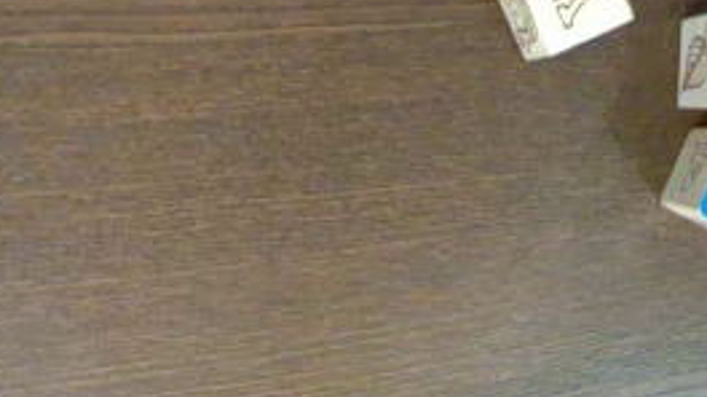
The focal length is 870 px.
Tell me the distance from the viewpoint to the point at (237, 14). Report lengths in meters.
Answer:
I'd estimate 0.284 m.
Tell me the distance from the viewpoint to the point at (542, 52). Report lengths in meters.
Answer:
I'd estimate 0.268 m.
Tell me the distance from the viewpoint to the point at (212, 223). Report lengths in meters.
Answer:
I'd estimate 0.289 m.
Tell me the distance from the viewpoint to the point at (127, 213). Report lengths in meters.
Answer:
I'd estimate 0.288 m.
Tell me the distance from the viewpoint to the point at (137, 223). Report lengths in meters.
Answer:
I'd estimate 0.288 m.
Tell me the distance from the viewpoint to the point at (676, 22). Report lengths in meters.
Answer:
I'd estimate 0.292 m.
